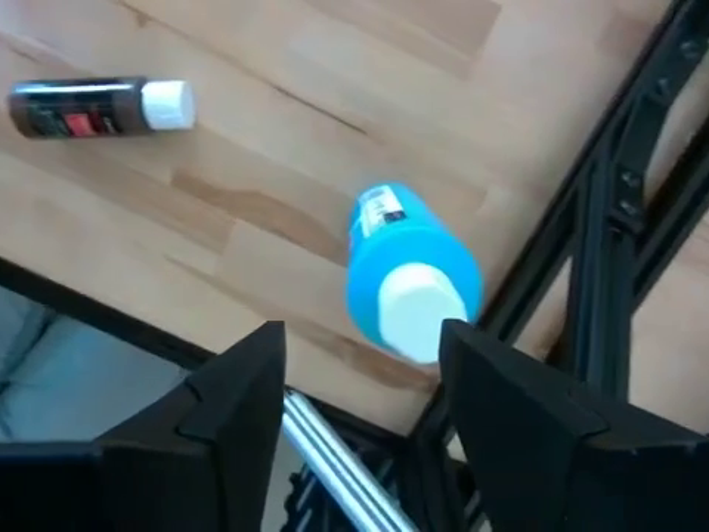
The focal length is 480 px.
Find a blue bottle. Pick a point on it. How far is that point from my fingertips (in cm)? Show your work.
Where the fingertips would meet: pixel (375, 343), depth ≈ 10.9 cm
Blue bottle: pixel (414, 275), depth ≈ 16.0 cm
Ahead = object depth − fingertip depth = 16.0 − 10.9 = 5.1 cm
Right of the fingertips ≈ 1.8 cm
Down from the fingertips ≈ -1.4 cm
Distance = √(ahead² + right² + down²) = √(5.1² + 1.8² + (-1.4)²) = 5.6 cm
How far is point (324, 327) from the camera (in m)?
0.33
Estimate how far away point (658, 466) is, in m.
0.05
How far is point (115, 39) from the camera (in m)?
0.28
